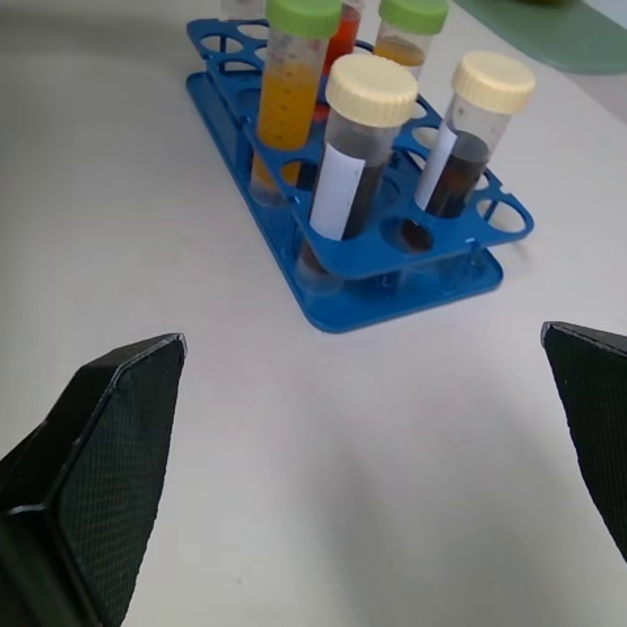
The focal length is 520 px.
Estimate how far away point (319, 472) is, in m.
0.217
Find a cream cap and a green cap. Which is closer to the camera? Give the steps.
Cream cap: pixel (370, 90), depth ≈ 18.6 cm
Green cap: pixel (318, 25), depth ≈ 22.6 cm
Depths: 18.6 < 22.6
Answer: cream cap
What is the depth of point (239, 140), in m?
0.298
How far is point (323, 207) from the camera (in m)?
0.232
